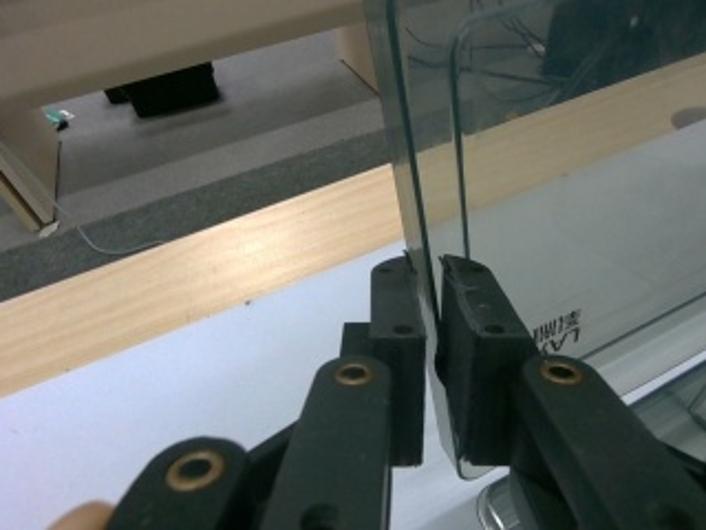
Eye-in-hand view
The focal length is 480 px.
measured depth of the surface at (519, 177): 11.8 cm
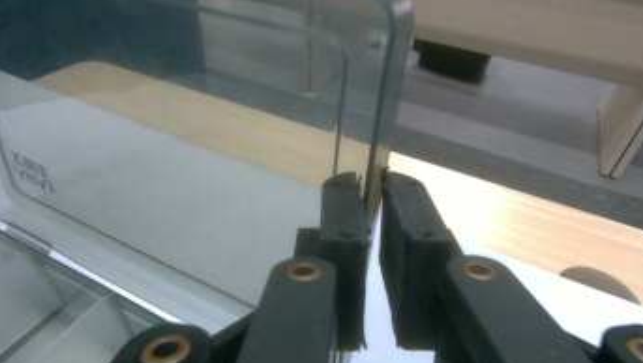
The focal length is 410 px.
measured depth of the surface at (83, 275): 18.0 cm
